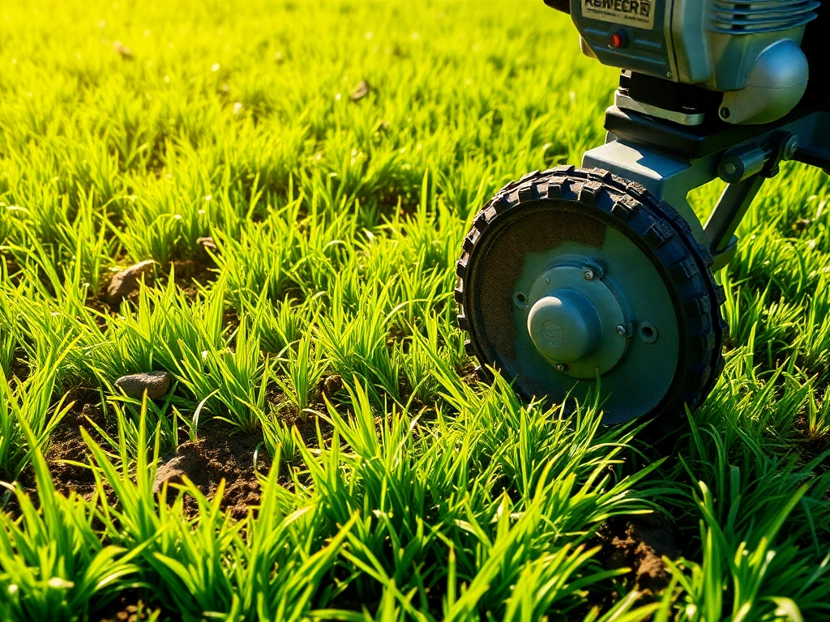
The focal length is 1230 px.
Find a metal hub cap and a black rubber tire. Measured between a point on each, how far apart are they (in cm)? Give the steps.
Metal hub cap: pixel (575, 319), depth ≈ 105.0 cm
Black rubber tire: pixel (656, 246), depth ≈ 98.8 cm
Offset in the image plane ≈ 8.0 cm
Depth offset = 105.0 - 98.8 = 6.2 cm
Distance = √(offset in the image plane² + depth offset²) = √(8.0² + 6.2²) = 10.1 cm
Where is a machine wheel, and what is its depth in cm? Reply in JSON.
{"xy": [592, 296], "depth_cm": 106.0}
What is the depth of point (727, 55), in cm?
100.2
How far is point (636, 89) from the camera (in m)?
1.09
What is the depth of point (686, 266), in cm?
98.4
